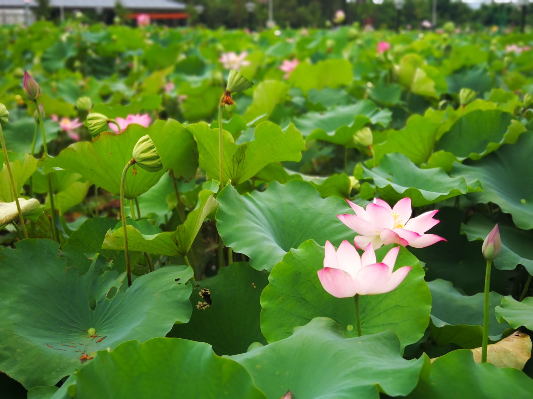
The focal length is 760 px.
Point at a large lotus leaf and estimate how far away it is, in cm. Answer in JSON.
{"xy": [313, 300], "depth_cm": 154.5}
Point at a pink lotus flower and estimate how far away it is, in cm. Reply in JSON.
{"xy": [390, 225], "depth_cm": 154.0}
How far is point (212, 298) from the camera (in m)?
1.707
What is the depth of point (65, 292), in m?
1.672
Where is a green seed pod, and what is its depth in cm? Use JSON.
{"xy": [147, 154], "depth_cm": 159.8}
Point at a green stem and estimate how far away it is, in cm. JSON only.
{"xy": [123, 221], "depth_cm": 156.5}
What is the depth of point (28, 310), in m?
1.608
